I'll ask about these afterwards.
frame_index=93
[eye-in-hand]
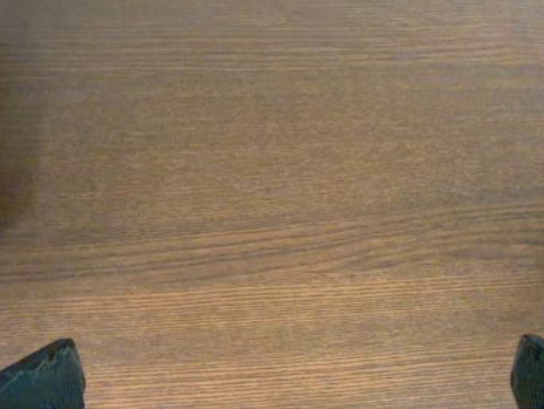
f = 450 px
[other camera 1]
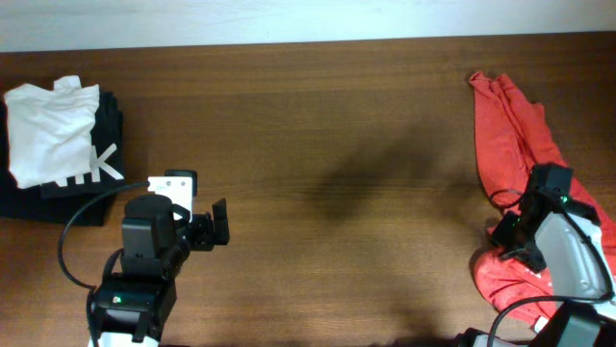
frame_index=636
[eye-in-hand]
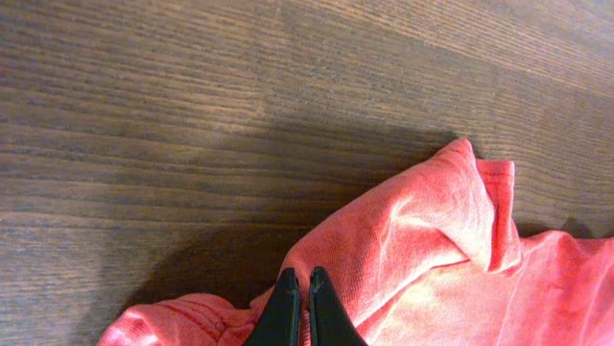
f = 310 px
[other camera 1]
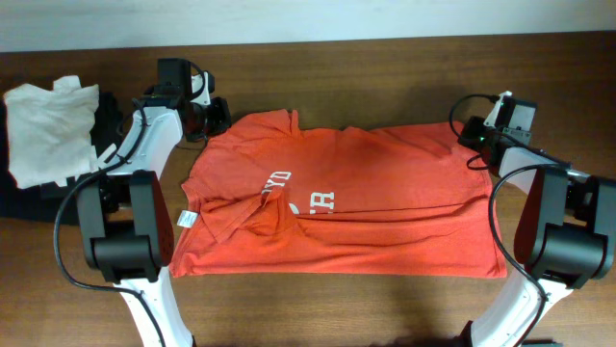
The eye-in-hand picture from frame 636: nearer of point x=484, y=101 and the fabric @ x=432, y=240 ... The fabric @ x=432, y=240.
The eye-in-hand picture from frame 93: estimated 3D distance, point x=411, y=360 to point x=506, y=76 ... 24.7 centimetres.
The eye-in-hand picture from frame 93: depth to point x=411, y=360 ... 27.0 centimetres.
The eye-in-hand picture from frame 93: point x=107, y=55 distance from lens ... 36.8 centimetres.
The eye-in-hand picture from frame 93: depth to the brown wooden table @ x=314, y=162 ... 32.6 centimetres.
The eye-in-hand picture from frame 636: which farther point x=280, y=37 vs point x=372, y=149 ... Point x=372, y=149.
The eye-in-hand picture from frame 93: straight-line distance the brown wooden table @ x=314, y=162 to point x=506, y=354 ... 18.0 centimetres.
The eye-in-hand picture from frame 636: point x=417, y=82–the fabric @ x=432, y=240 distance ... 8.8 centimetres.
